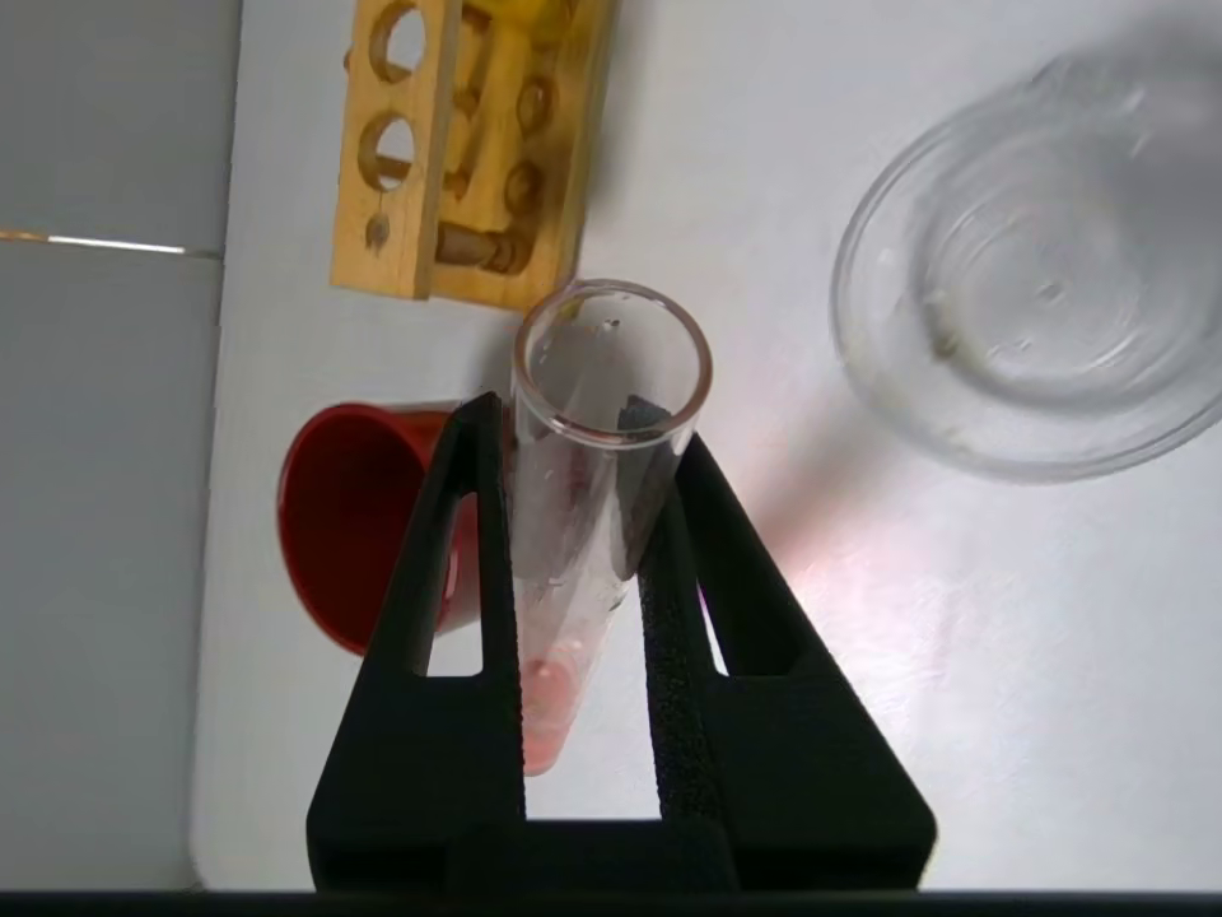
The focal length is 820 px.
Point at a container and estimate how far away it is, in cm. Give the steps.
Location: (1058, 273)
Endpoints: (990, 92), (1181, 443)
Size in pixels = √((1181 - 990)² + (443 - 92)²) = 400 px
Actual size ≈ 10.4 cm
Depth = focal length × actual size / size in pixels = 820 × 10.4 / 400 = 21.3 cm
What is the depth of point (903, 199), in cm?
23.7
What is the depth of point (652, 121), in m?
0.284
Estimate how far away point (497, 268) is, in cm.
29.7
